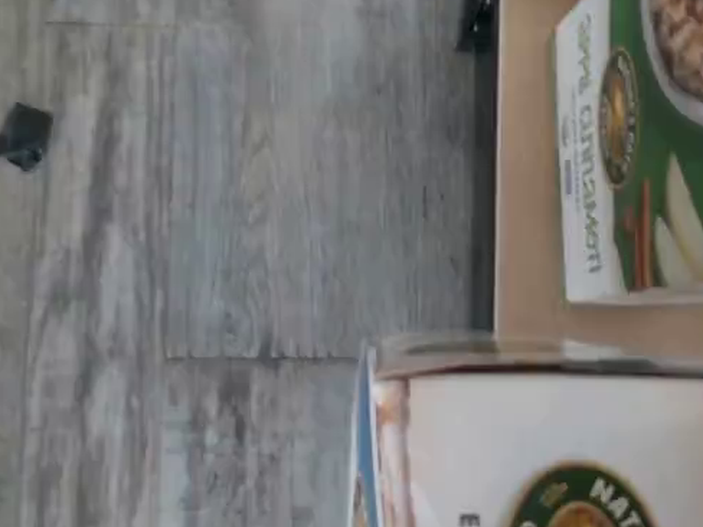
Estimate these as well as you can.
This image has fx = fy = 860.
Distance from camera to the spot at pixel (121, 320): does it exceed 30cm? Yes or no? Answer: Yes
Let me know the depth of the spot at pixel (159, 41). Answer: It's 47.8cm away.
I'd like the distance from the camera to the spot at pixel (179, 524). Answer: I'd say 45.1cm.
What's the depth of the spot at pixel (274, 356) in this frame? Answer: The camera is 46.1cm from the spot at pixel (274, 356).
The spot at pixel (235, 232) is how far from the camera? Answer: Its depth is about 46.7cm.
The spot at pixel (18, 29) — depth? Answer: That's 47.8cm.
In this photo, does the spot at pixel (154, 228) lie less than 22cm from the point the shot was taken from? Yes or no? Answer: No
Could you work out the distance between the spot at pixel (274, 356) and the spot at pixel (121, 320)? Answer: Somewhere around 8.2cm.
